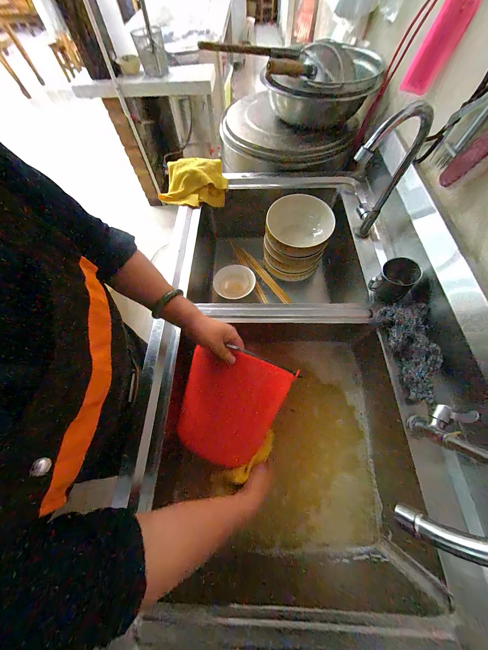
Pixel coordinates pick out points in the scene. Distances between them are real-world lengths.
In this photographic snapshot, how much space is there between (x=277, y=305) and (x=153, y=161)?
187.4 centimetres

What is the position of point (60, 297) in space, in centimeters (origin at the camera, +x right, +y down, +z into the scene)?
(-22.6, -3.4, 25.9)

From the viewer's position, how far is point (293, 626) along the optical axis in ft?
0.966

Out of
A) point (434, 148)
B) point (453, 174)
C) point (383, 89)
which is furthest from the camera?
point (383, 89)

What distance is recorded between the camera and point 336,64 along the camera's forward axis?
2.176 feet

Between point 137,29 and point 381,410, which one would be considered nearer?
point 381,410

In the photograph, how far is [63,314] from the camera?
0.868 feet

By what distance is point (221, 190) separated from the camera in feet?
2.355

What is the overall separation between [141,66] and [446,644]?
92.36 inches

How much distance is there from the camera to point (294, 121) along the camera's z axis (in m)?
0.784

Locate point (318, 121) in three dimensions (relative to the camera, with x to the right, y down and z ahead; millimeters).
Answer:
(264, -725, 749)

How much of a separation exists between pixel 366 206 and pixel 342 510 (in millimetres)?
742

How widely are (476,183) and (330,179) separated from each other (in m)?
0.442

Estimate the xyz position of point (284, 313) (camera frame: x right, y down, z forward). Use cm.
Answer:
(9.5, -2.6, 49.5)

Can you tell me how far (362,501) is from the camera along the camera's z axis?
1.535 feet

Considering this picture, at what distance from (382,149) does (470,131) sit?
0.272 metres

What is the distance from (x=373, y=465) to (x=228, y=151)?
1.107 m

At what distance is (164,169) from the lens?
1680 millimetres

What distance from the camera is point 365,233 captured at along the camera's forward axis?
0.605 m

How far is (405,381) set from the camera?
410mm

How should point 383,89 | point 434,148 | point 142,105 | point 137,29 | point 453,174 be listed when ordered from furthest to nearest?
1. point 142,105
2. point 137,29
3. point 383,89
4. point 434,148
5. point 453,174

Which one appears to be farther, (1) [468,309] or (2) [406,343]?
(1) [468,309]

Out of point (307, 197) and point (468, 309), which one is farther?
point (307, 197)
